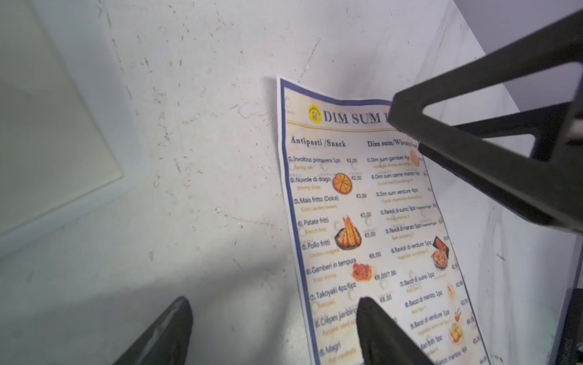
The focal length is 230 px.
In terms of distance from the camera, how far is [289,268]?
0.123 metres

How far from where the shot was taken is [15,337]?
0.070m

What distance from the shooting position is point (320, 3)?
20.2 cm

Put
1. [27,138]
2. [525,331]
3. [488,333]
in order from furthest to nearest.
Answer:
1. [525,331]
2. [488,333]
3. [27,138]

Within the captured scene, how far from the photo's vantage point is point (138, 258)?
0.302 ft

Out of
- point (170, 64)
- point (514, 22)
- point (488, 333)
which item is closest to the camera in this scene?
point (170, 64)

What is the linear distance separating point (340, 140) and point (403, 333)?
0.389 ft

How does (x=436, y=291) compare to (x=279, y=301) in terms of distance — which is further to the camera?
(x=436, y=291)

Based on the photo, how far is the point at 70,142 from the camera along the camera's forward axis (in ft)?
0.296

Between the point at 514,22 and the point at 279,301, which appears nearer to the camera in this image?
the point at 279,301

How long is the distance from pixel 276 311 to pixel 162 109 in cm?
11.2

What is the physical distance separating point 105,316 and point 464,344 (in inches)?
8.58

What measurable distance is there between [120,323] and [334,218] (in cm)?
11.5

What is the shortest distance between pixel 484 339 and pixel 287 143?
20.2 cm

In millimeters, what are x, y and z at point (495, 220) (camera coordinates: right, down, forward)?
(201, 35, 238)

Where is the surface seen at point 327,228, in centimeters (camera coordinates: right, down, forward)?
(2.2, 2.6, 14.1)

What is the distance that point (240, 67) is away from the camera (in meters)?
0.143

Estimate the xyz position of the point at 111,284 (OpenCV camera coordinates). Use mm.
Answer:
(-71, 38, 86)

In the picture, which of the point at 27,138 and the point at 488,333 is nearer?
the point at 27,138

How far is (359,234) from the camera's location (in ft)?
0.498

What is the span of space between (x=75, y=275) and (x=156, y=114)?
0.238 feet

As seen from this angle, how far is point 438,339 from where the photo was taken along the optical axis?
0.523 ft

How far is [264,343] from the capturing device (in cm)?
10.7
